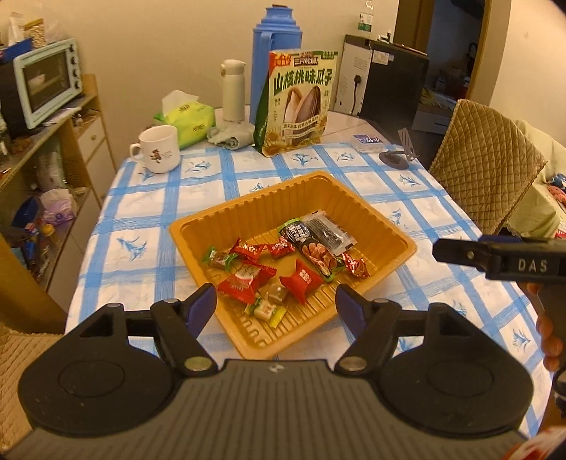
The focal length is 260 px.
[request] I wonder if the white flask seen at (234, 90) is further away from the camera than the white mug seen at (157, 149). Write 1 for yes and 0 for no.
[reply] 1
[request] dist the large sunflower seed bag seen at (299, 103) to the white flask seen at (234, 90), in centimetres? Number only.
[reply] 24.3
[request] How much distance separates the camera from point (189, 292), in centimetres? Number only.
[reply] 33.0
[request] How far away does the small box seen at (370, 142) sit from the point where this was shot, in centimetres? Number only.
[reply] 64.9
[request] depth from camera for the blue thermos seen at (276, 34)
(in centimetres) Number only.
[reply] 50.1
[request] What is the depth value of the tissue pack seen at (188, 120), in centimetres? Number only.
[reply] 58.3
